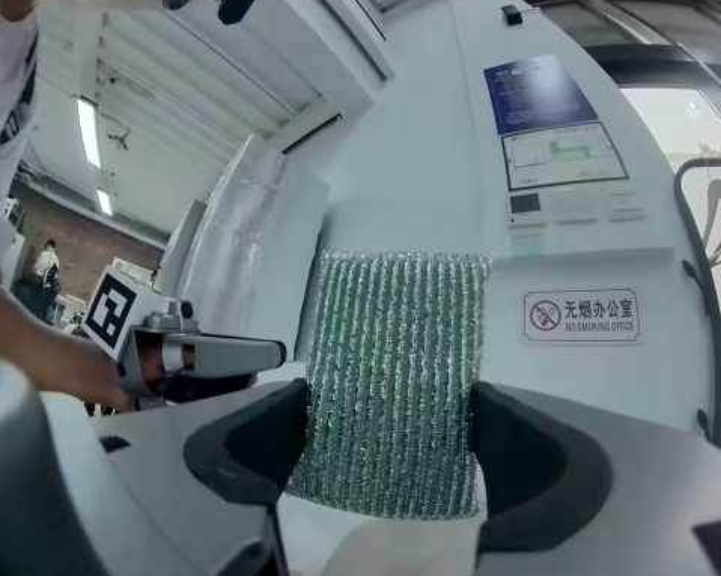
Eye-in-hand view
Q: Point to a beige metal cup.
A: can't see any beige metal cup
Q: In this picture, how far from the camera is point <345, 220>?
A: 34 inches
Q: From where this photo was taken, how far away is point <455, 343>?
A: 3 inches
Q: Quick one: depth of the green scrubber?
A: 3 inches
